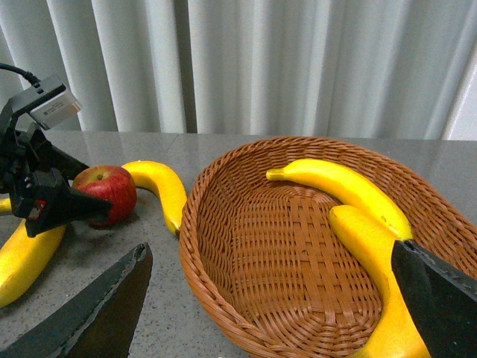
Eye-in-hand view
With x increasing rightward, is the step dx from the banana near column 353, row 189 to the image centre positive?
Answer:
no
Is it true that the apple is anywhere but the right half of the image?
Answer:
yes
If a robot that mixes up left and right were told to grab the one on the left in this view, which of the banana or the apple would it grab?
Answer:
the banana
